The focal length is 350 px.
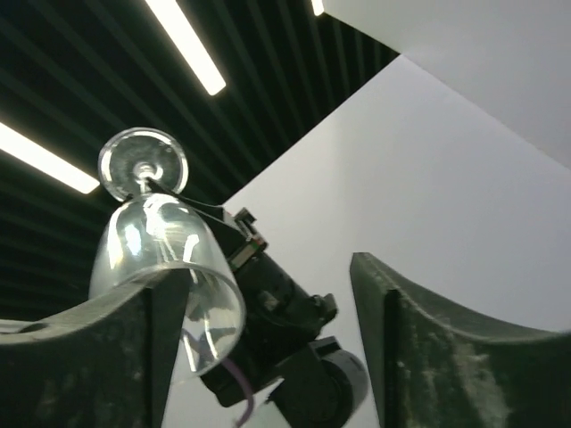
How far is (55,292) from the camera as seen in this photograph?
230.6cm

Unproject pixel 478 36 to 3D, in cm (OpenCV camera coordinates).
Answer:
(31.4, -29.5, 57.0)

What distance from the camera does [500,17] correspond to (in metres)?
0.514

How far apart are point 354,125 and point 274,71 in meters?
1.461

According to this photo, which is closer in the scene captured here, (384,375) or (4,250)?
(384,375)

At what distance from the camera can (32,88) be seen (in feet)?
4.624

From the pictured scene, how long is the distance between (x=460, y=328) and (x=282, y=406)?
0.259 metres

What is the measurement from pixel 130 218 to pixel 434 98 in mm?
734

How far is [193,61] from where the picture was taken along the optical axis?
5.478 feet

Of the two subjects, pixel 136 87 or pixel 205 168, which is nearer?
pixel 136 87

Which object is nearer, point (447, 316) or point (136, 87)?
point (447, 316)

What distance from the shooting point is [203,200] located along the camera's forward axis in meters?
2.537

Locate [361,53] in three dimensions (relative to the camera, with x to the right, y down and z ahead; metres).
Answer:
(0.518, -1.129, 2.425)

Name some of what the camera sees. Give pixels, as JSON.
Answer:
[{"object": "wine glass", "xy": [161, 259]}]

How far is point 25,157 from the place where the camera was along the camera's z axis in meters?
1.524

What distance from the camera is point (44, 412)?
2.42 inches

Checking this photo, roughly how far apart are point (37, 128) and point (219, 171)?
109.3 centimetres

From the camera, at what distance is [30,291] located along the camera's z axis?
216.4 cm
